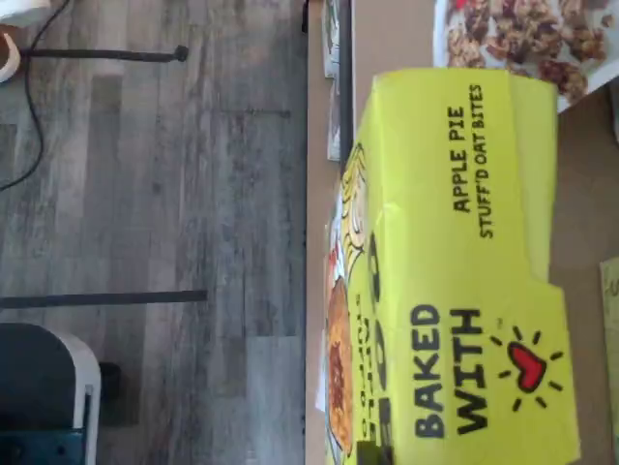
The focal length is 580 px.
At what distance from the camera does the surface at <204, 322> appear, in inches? 40.0 inches.
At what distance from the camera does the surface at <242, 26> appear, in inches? 45.7 inches.
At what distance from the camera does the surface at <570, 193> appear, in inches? 12.7 inches.
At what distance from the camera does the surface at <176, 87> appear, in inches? 44.1 inches.
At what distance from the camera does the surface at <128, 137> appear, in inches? 42.9 inches.
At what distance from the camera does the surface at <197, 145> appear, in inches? 43.1 inches.
